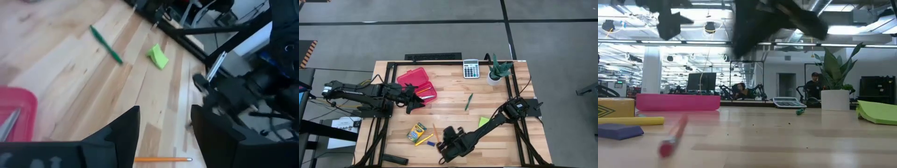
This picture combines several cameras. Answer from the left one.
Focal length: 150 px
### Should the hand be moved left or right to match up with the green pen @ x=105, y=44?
left

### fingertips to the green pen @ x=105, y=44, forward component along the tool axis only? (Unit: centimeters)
33.7 cm

